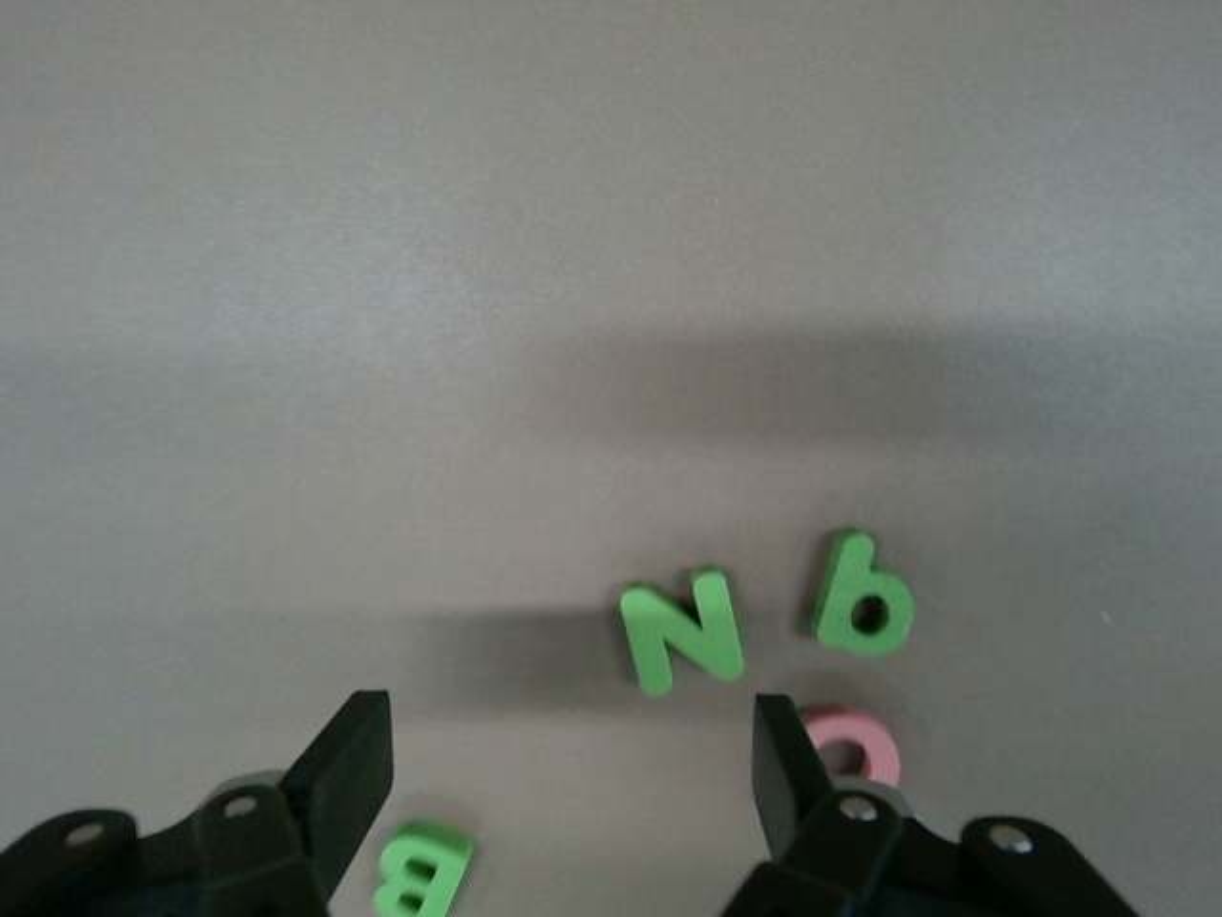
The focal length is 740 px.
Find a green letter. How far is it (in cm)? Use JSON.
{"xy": [655, 621], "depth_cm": 20.6}
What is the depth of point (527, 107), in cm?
18.8
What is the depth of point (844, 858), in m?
0.098
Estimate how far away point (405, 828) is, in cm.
22.5
